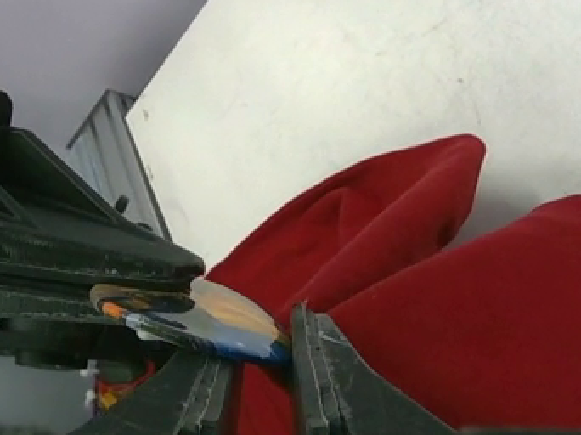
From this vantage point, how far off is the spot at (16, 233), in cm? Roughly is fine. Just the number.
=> 13
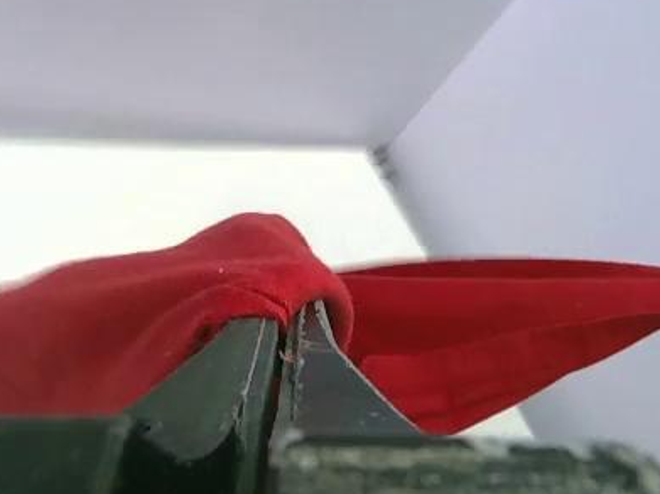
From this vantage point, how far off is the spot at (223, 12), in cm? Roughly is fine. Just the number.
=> 77
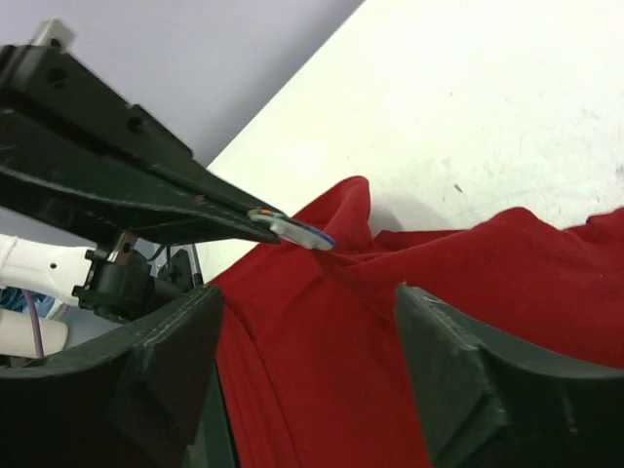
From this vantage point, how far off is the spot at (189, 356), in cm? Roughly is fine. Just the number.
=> 11
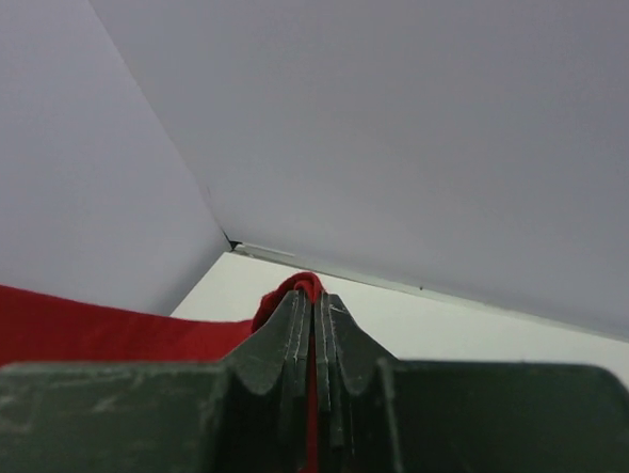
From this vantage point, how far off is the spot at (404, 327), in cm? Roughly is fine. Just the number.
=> 75
